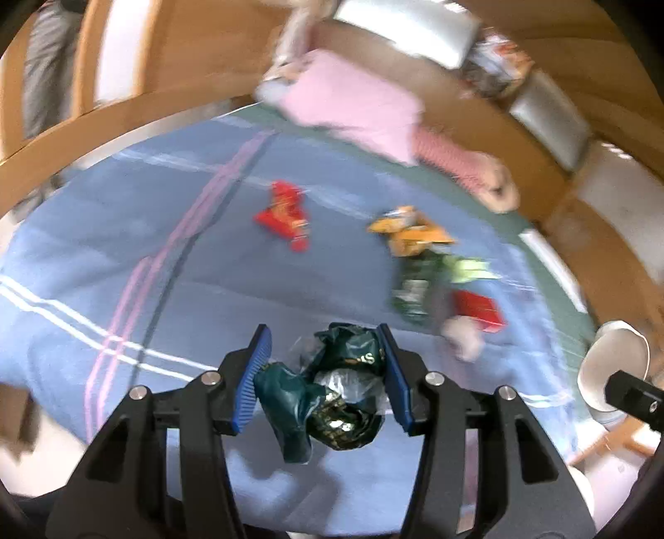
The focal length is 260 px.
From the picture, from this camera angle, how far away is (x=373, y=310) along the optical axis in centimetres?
28.3

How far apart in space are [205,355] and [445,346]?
0.270m

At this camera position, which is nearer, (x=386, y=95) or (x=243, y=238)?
(x=243, y=238)

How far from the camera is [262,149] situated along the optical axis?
0.473 m

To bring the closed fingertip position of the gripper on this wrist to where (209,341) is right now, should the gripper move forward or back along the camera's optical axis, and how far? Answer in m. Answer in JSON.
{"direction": "forward", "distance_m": 0.062}

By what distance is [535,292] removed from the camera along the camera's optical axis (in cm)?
52.0

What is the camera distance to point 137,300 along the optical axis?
183 mm

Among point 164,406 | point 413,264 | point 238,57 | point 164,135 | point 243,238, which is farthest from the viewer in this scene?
point 238,57

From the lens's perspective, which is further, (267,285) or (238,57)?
(238,57)

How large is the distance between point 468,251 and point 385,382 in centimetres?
50.9

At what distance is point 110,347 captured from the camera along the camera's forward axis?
0.147m

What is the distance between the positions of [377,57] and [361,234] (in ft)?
3.982

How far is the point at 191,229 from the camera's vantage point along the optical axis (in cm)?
26.6

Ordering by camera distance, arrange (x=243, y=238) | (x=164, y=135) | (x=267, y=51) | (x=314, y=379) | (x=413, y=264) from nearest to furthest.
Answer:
(x=314, y=379), (x=243, y=238), (x=413, y=264), (x=164, y=135), (x=267, y=51)

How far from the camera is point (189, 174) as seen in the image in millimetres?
336

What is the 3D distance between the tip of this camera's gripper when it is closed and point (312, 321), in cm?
11.5

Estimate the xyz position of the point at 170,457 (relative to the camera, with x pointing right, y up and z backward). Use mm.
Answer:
(-107, -135, -118)

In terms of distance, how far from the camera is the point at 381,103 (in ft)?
2.548

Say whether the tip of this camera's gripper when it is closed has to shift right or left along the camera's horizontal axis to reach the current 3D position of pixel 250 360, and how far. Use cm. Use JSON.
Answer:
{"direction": "left", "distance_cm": 2.7}

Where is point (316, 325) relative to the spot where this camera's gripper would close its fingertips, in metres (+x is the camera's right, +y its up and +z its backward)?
(-0.005, -0.022, -0.113)

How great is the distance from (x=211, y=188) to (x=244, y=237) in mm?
110

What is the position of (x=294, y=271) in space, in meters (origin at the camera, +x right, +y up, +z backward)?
(-0.029, -0.005, -0.281)

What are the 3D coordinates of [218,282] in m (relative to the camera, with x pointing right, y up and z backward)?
(-0.100, -0.015, -0.234)

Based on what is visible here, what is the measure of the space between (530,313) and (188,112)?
3.093 ft

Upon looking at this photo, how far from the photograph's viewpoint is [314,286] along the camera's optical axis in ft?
0.909

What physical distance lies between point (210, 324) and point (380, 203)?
0.398 m

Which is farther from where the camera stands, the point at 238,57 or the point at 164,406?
the point at 238,57
